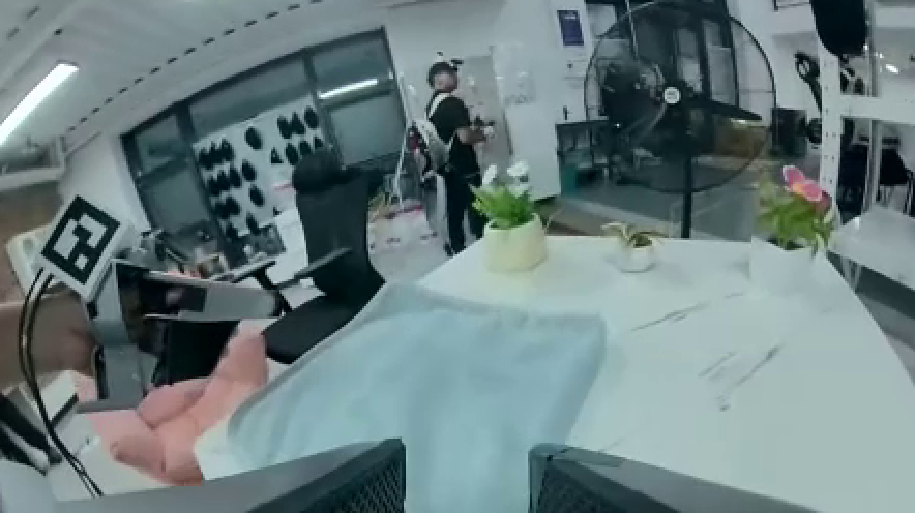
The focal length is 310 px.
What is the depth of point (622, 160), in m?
3.57
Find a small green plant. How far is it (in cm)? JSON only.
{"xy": [504, 205], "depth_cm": 51.1}
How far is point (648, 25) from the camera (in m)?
3.30
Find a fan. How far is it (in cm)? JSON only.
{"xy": [680, 83], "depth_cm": 91.6}
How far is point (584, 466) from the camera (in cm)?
8.6
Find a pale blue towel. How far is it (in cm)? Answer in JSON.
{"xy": [473, 385], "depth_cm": 29.6}
